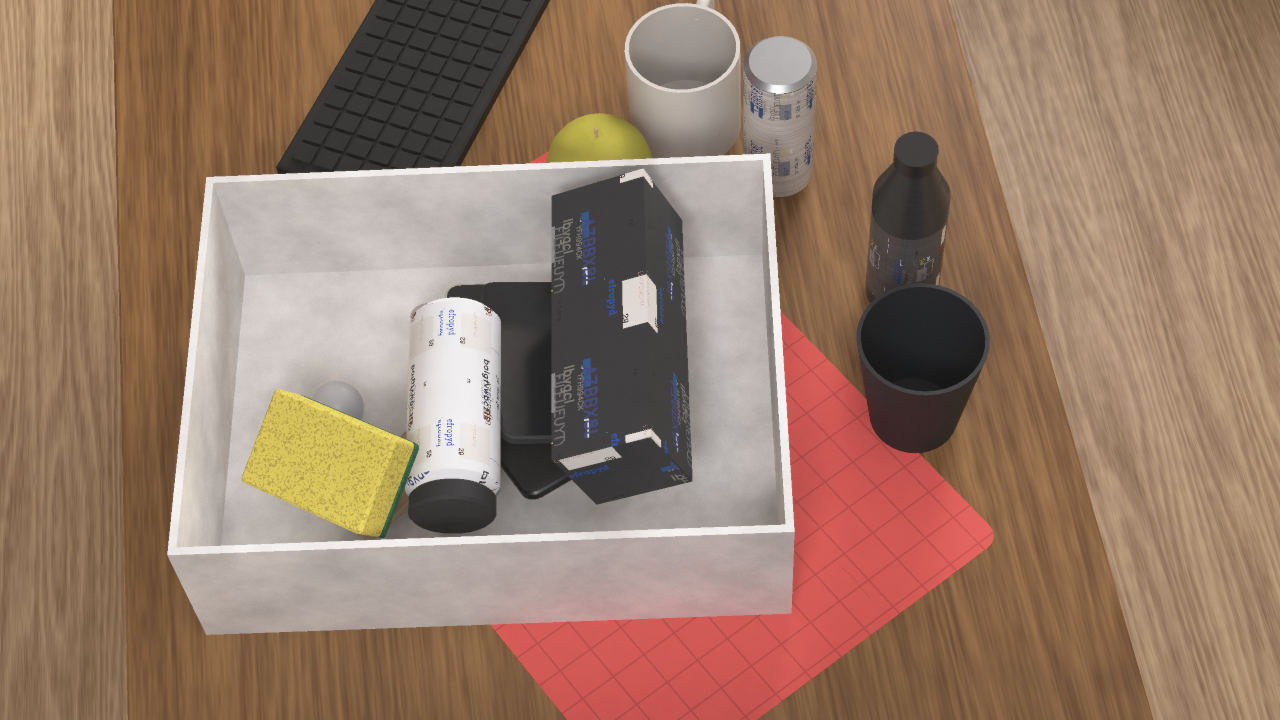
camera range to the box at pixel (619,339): 1.46 meters
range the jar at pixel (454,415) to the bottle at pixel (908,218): 0.34 meters
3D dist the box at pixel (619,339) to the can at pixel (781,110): 0.24 meters
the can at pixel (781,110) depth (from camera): 1.60 meters
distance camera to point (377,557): 1.43 meters
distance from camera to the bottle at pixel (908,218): 1.53 meters
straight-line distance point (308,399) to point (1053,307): 1.13 meters
